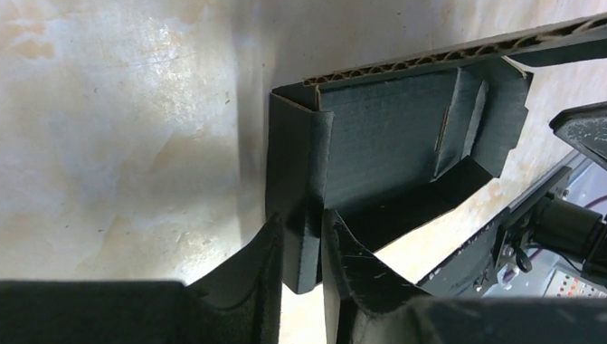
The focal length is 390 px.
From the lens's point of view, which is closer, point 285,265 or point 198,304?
point 198,304

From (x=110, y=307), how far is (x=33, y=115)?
8.5cm

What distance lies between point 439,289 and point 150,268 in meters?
0.291

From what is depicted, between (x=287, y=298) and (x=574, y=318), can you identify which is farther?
(x=287, y=298)

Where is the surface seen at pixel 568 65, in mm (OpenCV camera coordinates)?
(258, -104, 376)

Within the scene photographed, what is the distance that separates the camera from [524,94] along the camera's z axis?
23.0 centimetres

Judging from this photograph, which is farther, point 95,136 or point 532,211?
point 532,211

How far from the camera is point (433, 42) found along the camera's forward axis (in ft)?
0.664

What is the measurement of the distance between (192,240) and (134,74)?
2.53 inches

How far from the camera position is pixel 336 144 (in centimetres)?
17.4

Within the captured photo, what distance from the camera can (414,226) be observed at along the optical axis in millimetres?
212

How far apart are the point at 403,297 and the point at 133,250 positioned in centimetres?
9.4

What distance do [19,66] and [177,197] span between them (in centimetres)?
6.0

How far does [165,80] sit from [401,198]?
0.155m

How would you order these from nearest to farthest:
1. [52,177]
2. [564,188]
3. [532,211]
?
[52,177] < [532,211] < [564,188]

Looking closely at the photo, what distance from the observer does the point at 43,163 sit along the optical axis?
10.2 centimetres

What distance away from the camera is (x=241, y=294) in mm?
74

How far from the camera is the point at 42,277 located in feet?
0.370

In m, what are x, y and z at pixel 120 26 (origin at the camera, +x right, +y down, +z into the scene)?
(-0.048, -0.038, 0.102)

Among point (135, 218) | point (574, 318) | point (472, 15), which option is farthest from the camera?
point (472, 15)

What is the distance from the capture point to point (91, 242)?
11.9 cm

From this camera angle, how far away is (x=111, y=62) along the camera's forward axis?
0.339 feet

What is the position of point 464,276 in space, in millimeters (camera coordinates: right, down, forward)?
(162, 105, 393)
